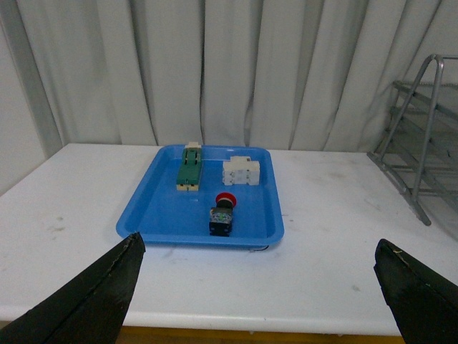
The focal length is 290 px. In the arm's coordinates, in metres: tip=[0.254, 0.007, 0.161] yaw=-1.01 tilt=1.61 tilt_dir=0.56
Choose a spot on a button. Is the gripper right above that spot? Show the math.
Button: at (223, 213)
Where the gripper would land: below the picture
Offset right in the picture: about -0.012 m
Offset up in the picture: about 0.304 m
Picture right, in the arm's axes = (cos(yaw), sin(yaw)) = (cos(-1.01), sin(-1.01)) = (0.532, -0.847)
Picture up, in the arm's axes = (-sin(yaw), cos(yaw)) = (0.847, 0.532)
Move = offset right * picture right + offset up * picture up = -0.012 * (0.532, -0.847) + 0.304 * (0.847, 0.532) = (0.251, 0.172) m
Goal = tip + move = (0.254, 0.007) + (0.251, 0.172) = (0.505, 0.179) m
Length of the move = sqrt(0.251^2 + 0.172^2) = 0.304 m
Lined up (within 0.02 m)? 0.304 >= 0.02, so no
